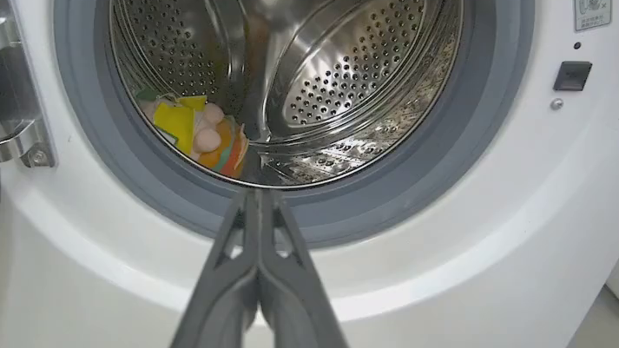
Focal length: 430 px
Estimate how far from the lens the spot at (x=92, y=67) is.
about 29.6cm
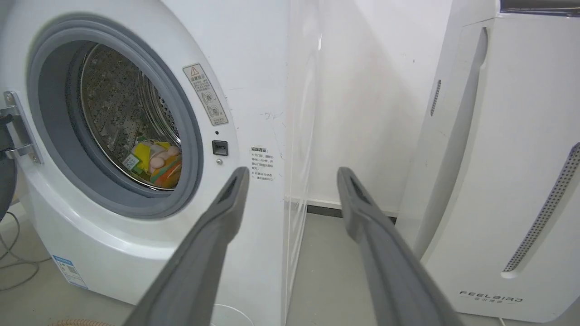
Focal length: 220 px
Estimate how far from the lens the spot at (x=525, y=257) is.
about 44.6cm
